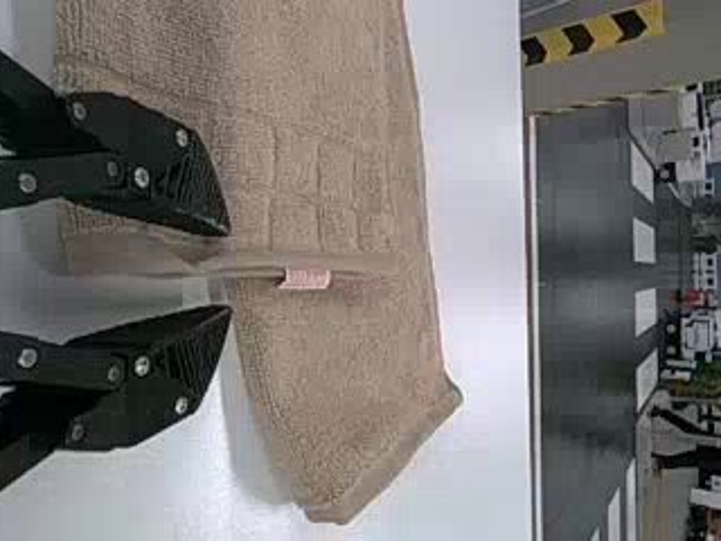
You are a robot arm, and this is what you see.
The depth of point (323,375) is 259 mm.
The distance from the camera to the towel at (330,170) comes out to 261 mm.
Point (469,442) is at a depth of 408 mm.
